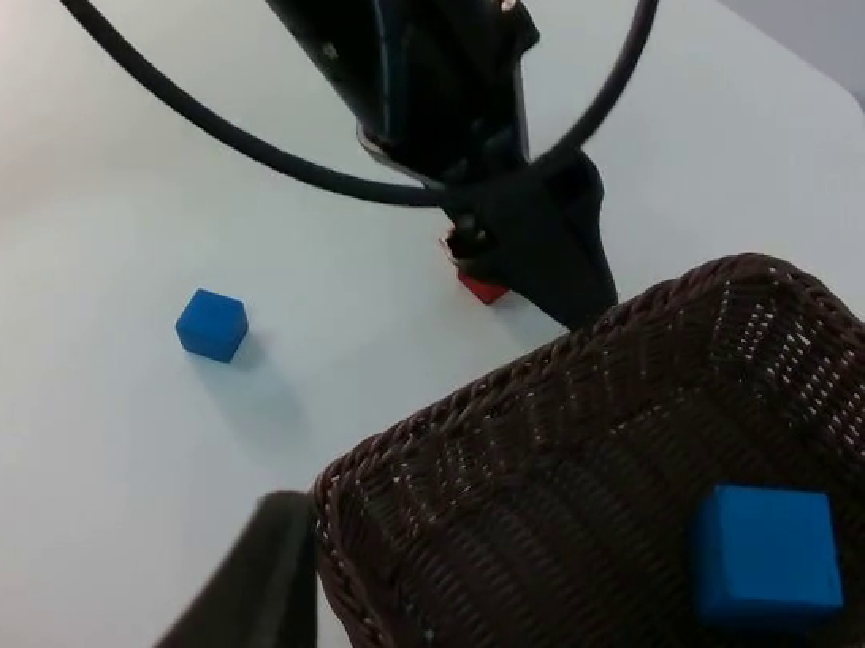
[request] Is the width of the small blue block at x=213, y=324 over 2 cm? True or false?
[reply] true
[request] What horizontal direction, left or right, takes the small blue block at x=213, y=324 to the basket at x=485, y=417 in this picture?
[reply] right
